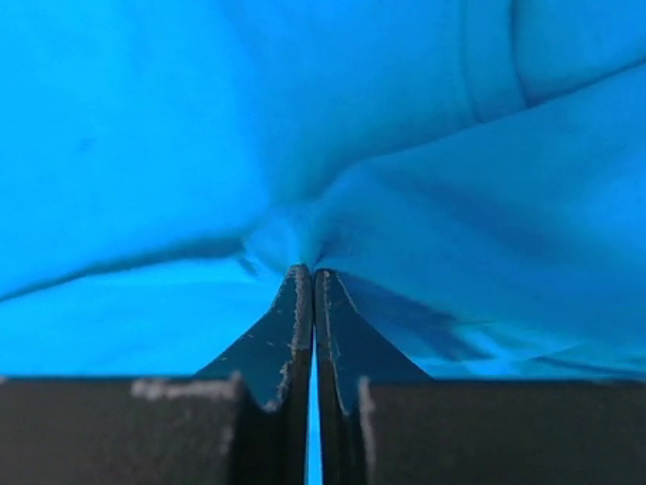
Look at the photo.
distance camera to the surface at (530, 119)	16.5 centimeters
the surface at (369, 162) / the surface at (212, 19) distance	7.5 centimeters
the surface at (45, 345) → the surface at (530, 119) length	23.6 centimeters
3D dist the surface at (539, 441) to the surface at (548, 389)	0.3 centimeters
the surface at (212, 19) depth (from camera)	19.2 centimeters
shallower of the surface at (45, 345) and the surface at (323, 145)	the surface at (323, 145)
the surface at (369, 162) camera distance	18.7 centimeters
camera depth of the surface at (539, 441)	3.3 centimeters
